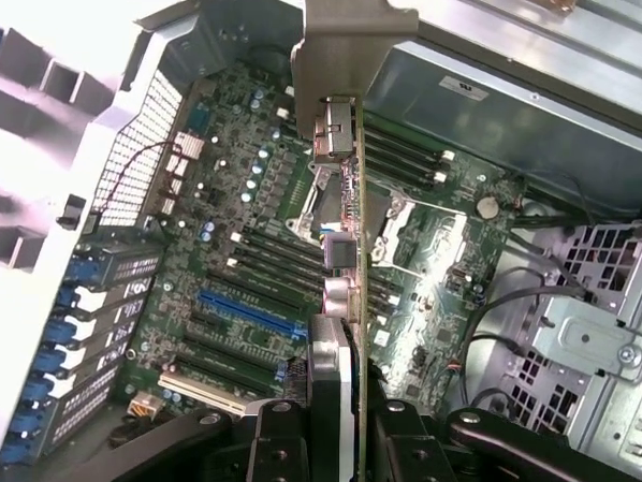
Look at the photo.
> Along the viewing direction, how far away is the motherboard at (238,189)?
about 37.6 centimeters
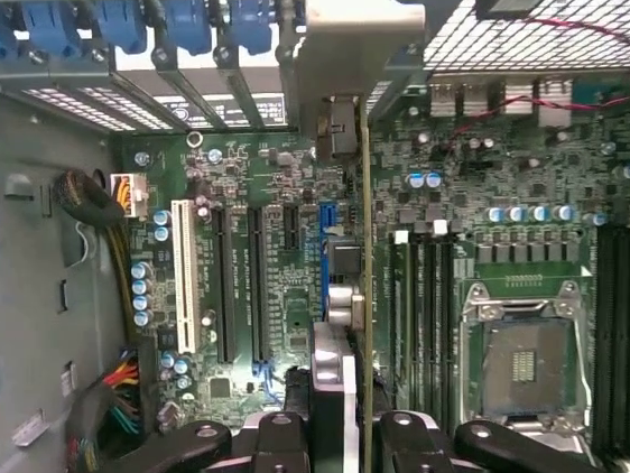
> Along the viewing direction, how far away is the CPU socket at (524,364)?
about 26.2 centimeters
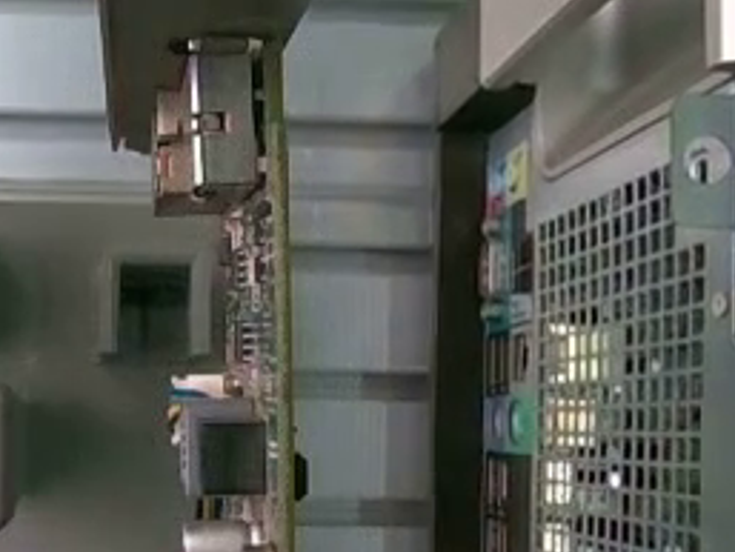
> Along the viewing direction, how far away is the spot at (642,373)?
about 25.5 centimeters
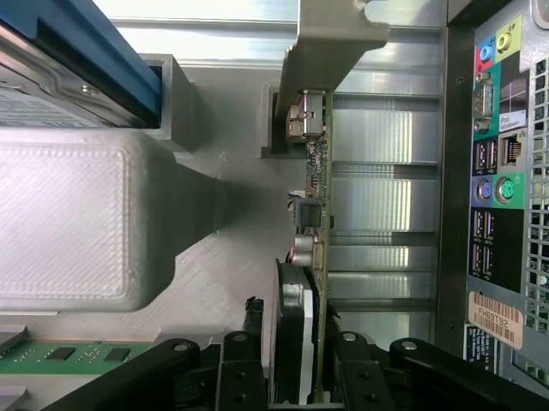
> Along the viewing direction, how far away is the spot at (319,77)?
about 9.5 centimeters
